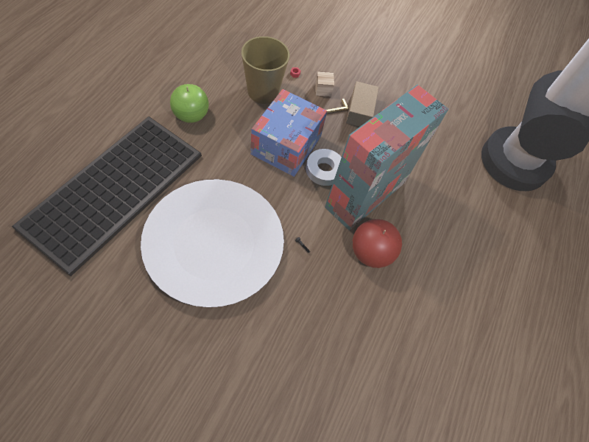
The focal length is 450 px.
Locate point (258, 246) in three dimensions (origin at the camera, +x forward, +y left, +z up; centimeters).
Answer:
(75.4, 6.0, -4.2)

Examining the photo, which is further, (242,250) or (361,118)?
(361,118)

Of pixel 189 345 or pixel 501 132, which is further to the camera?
pixel 501 132

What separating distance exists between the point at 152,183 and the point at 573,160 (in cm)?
83.4

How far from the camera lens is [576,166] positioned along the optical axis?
0.921 metres

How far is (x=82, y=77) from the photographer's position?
0.890 m

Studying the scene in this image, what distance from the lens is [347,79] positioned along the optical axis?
3.168 feet

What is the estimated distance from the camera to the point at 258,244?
75.6 centimetres

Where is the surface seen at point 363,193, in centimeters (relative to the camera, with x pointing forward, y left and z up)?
(69.0, -10.5, 4.2)

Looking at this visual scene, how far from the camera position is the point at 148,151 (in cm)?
80.7

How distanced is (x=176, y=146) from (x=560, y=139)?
66.0 centimetres

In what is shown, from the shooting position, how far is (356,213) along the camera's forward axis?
0.740m

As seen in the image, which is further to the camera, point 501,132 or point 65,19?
point 65,19

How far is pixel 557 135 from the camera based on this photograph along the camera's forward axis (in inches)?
29.41

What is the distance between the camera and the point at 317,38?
1.015m

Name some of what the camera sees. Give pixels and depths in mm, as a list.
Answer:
- block (325,84): 907 mm
- box (383,155): 619 mm
- cup (266,59): 893 mm

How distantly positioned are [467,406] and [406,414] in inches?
3.76

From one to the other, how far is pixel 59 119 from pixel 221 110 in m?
0.299
